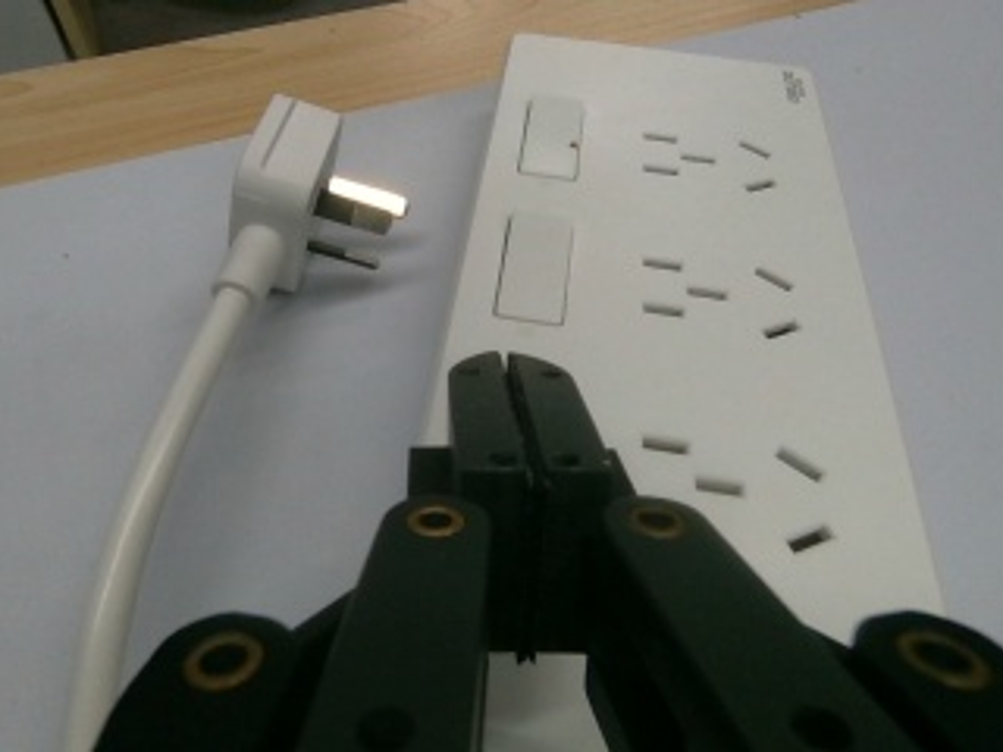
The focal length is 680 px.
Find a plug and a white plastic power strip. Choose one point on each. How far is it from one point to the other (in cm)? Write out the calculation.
Plug: at (293, 195), depth ≈ 14.5 cm
White plastic power strip: at (659, 274), depth ≈ 14.3 cm
Offset across the image ≈ 7.9 cm
Depth offset = 14.5 - 14.3 = 0.2 cm
Total distance = sqrt(offset across the image^2 + depth offset^2) = sqrt(7.9^2 + 0.2^2) = 7.9 cm
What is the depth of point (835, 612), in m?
0.101
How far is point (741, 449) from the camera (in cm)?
12.0
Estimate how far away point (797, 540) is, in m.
0.111
